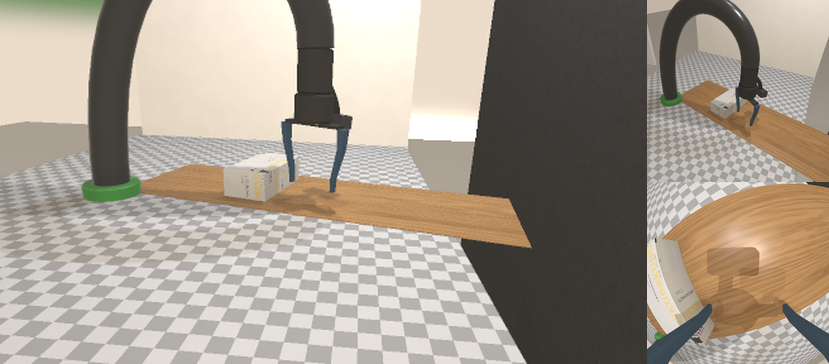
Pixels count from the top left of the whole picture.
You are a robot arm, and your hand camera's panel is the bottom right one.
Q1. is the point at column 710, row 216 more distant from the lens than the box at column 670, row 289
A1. Yes.

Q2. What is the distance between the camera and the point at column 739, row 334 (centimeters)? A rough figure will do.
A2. 14

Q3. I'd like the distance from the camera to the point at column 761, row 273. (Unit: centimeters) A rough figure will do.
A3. 12

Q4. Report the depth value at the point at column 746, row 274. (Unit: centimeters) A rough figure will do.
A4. 12

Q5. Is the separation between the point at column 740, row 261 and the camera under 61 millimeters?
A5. No.

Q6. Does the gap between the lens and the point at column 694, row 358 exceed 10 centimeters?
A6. Yes.

